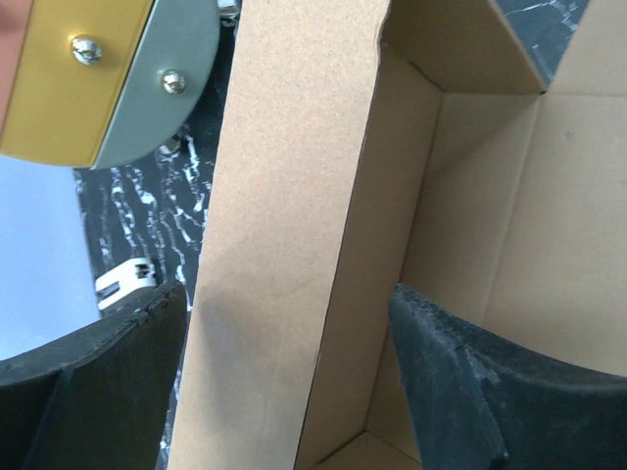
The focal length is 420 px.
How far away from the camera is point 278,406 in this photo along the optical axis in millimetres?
134

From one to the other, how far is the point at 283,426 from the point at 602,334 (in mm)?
193

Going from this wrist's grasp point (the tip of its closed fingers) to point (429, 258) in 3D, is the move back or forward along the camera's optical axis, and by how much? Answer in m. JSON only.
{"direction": "forward", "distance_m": 0.142}

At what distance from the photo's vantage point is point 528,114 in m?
0.255

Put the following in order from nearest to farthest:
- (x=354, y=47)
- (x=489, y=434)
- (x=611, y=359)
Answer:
(x=489, y=434), (x=354, y=47), (x=611, y=359)

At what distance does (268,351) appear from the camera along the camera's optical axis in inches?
5.35

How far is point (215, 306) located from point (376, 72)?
0.094 metres

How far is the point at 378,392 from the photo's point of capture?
12.30 inches

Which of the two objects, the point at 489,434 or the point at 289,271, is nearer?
the point at 489,434

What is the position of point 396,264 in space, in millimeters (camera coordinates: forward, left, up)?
(290, -56, -20)

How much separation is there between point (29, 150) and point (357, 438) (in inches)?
13.84

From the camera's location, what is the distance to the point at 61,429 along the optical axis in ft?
0.218

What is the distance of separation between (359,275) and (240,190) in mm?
123

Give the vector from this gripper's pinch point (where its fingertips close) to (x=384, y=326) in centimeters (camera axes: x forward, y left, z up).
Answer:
(15.5, -6.0, -4.6)

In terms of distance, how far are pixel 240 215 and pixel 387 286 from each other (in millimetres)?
168

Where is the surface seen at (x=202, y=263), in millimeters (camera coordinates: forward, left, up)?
(155, 41, -11)

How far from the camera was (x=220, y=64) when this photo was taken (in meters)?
0.424

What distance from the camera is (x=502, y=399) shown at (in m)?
0.071

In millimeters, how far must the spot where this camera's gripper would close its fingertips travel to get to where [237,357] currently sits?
29

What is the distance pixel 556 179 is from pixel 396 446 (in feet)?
0.680

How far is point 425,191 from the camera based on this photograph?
293 millimetres

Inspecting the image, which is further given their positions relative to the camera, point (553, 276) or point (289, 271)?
point (553, 276)

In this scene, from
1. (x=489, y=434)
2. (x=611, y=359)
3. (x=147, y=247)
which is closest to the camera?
(x=489, y=434)

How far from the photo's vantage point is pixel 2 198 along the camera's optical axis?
0.586 metres

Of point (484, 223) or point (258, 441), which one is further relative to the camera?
point (484, 223)

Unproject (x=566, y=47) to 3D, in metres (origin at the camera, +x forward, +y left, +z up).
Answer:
(0.244, -0.142, 0.106)

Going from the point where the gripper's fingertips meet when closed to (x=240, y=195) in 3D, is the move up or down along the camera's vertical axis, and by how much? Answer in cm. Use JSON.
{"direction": "up", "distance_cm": 3.3}
